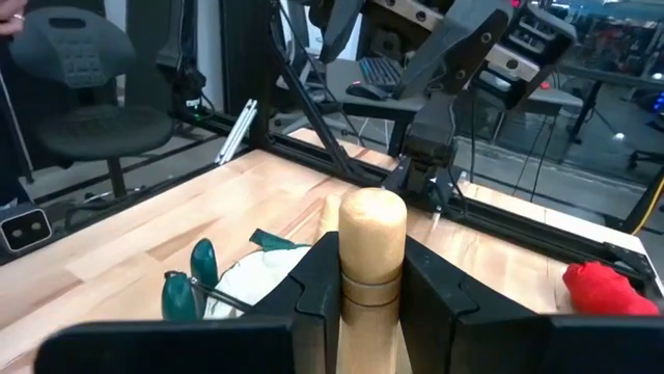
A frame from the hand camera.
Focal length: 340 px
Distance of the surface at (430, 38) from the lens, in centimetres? Roughly 16.7 centimetres.
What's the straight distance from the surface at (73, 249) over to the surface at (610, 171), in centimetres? About 434.1 centimetres, straight-line.
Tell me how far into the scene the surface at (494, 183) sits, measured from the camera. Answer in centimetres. The camera is 295.9 centimetres from the surface at (494, 183).
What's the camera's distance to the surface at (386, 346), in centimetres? It's about 9.1 centimetres away.
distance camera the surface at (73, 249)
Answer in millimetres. The depth is 429 millimetres.
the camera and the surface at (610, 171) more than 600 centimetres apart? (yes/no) No.
